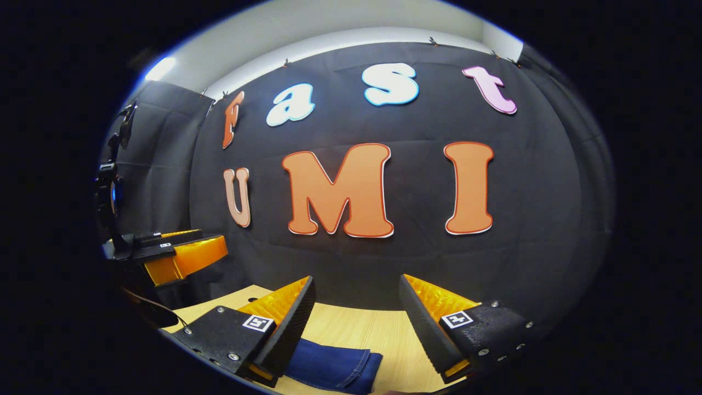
- Is the spot at (x=372, y=150) nearer to the camera than the spot at (x=219, y=187), or the other way round?
- It looks like the spot at (x=372, y=150) is nearer.
- is the spot at (x=245, y=270) more distant from the lens than the spot at (x=481, y=122)
Yes or no?
- Yes.
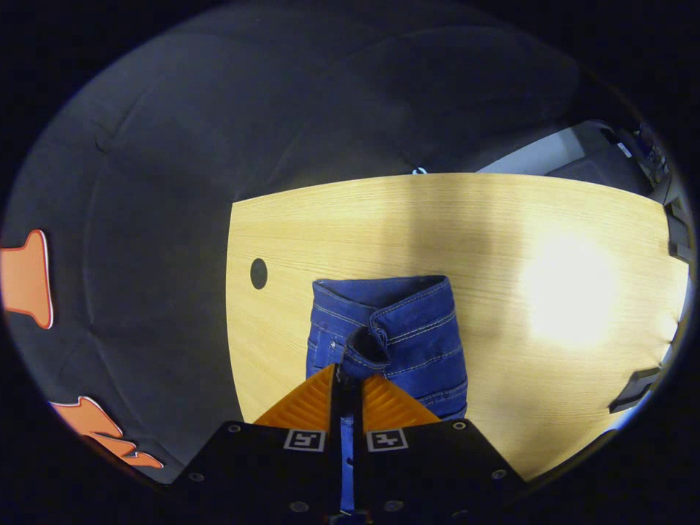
- Is the jeans near (x=438, y=394) nearer to the camera than the spot at (x=281, y=125), or the other way round?
- It looks like the jeans near (x=438, y=394) is nearer.
- is the spot at (x=369, y=160) more distant from the lens than the spot at (x=179, y=346)
Yes or no?
- Yes.
